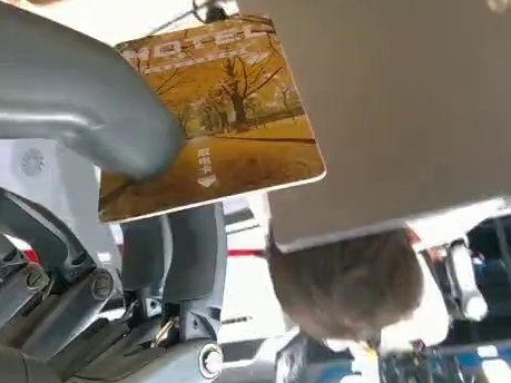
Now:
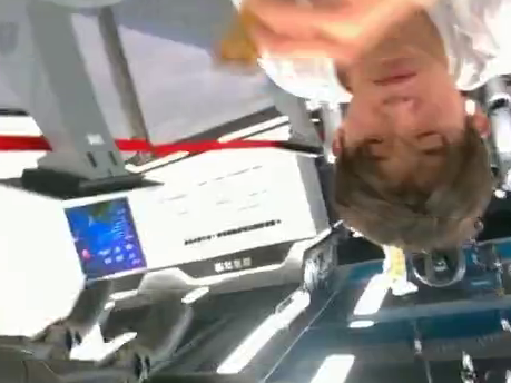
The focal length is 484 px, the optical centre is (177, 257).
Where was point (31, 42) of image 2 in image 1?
[55, 169]
